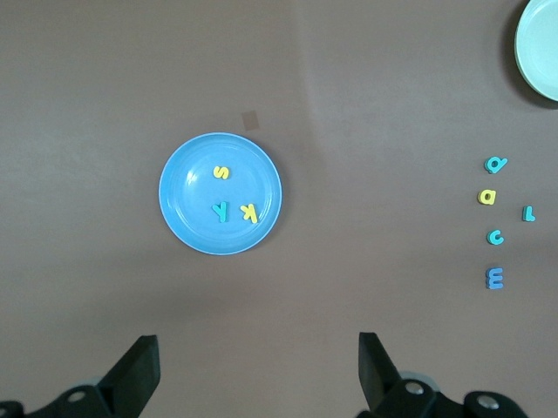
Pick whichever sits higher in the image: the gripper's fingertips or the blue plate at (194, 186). the blue plate at (194, 186)
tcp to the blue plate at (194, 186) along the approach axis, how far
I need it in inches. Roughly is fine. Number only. 16
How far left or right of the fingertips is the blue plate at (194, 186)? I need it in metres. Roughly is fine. left 0.13
